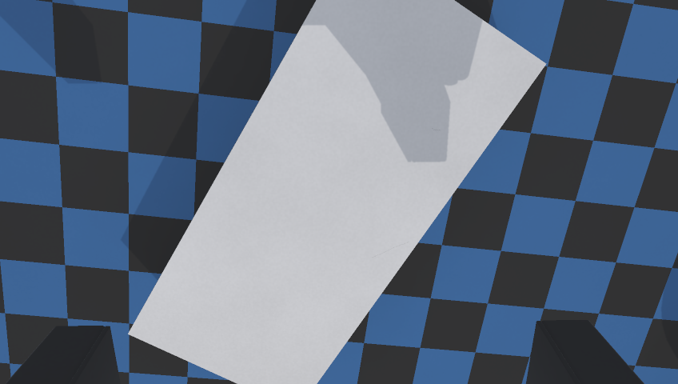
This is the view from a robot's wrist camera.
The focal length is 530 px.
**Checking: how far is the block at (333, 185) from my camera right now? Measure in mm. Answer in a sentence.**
Along the camera's viewing axis, the block at (333, 185) is 137 millimeters out.

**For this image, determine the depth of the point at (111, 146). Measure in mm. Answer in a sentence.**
Measured from the camera, the point at (111, 146) is 162 millimeters away.

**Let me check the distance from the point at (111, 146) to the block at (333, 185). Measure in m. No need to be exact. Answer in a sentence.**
The distance separating the point at (111, 146) and the block at (333, 185) is roughly 0.07 meters.

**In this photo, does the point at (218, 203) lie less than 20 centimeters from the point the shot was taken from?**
yes

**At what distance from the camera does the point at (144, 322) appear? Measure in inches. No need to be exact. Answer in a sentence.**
From the viewpoint of this photo, the point at (144, 322) is 6 inches away.

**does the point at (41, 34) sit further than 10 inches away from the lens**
no

